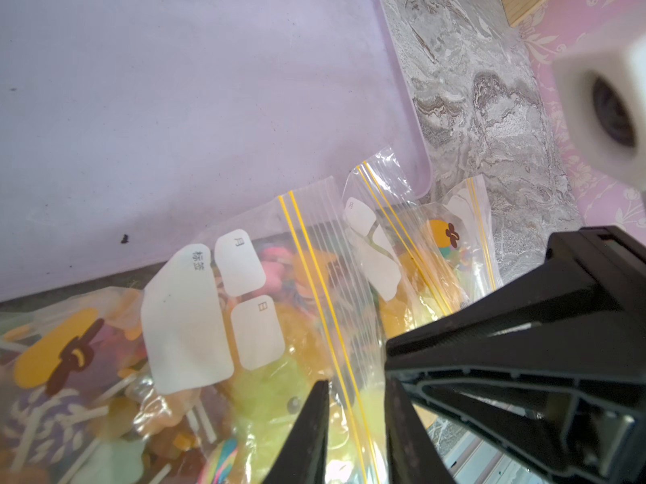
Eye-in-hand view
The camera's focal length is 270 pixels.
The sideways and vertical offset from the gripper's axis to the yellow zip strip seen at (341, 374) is 1 centimetre left and 2 centimetres down.
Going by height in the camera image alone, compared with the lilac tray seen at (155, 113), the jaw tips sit lower.
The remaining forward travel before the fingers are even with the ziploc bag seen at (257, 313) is 3 centimetres.
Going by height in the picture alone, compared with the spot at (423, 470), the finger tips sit higher.
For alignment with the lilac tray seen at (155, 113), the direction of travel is left.
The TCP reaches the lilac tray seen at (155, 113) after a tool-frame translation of 13 centimetres left, 8 centimetres up and 12 centimetres forward.
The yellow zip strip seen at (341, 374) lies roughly 3 centimetres from the fingertips.
